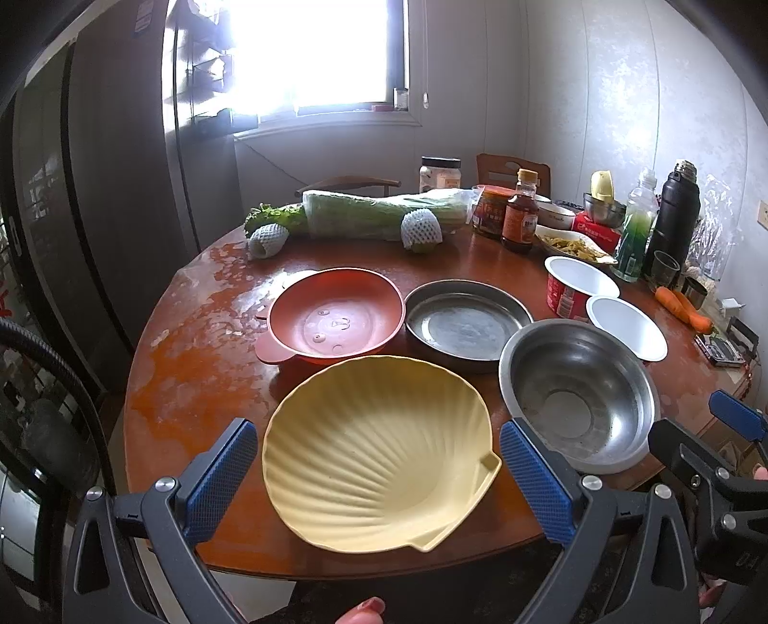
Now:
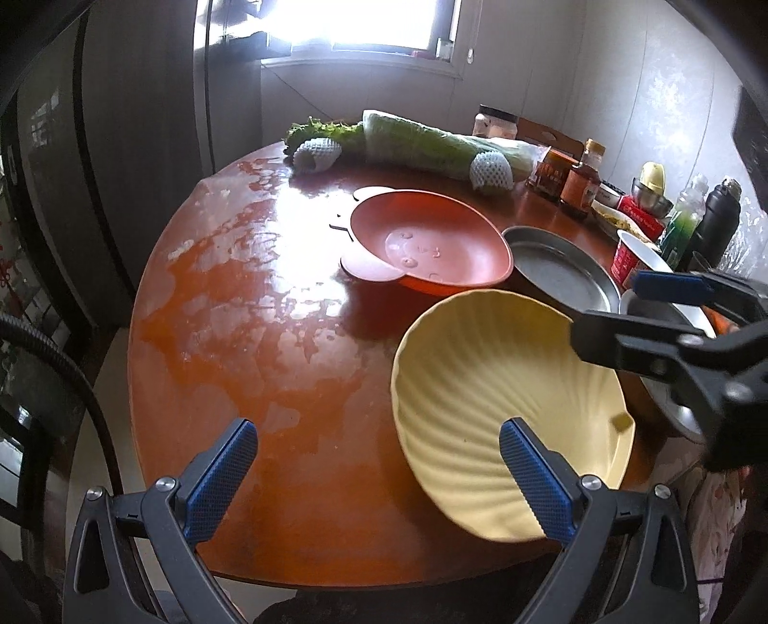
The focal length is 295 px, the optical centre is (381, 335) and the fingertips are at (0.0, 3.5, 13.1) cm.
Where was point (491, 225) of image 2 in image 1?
[396, 290]
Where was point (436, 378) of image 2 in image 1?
[311, 433]
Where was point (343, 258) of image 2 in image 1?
[256, 346]
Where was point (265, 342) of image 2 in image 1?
[208, 410]
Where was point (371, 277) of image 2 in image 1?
[271, 360]
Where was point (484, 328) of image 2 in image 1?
[362, 389]
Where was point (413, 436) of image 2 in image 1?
[279, 488]
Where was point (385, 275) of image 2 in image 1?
[282, 357]
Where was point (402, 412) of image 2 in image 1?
[270, 472]
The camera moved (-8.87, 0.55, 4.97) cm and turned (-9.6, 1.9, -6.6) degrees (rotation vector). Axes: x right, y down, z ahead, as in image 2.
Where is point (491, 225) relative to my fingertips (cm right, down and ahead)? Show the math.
In image 1: (396, 290)
Lens distortion: too large to triangulate
Depth ~ 24.6 cm
Right of the camera ~ 10.2 cm
Down from the camera ~ -10.1 cm
From the fingertips = (right, down, depth) - fingertips = (10.2, -10.1, 24.6) - (0.0, 3.5, 13.1) = (10.2, -13.6, 11.5) cm
Between the fingers? no
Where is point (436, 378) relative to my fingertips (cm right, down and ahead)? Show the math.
In image 1: (311, 433)
Lens distortion: small
Corrected for the turn = (311, 433) rotated by (9.6, -1.9, 6.6) degrees = (296, 372)
Parallax in x = 296 - 436 = -140 px
Pixels from centre = 296 - 381 = -85 px
Depth = (focal length * move right - pixels from centre * move ahead) / parallax = (295 * (-8.87) - (-85) * 4.97) / (-140) = (-2616.65 - (-422.45)) / (-140) = -2194.2 / (-140) = 15.7 cm
Right of the camera = (x - centre x) * depth / focal length = (436 - 381) * 15.7 / 295 = 2.9 cm
Down from the camera = (y - centre y) * depth / focal length = (378 - 335) * 15.7 / 295 = 2.3 cm
From the fingertips = (right, down, depth) - fingertips = (2.9, 2.3, 15.7) - (0.0, 3.5, 13.1) = (2.9, -1.2, 2.6) cm
Between the fingers? no
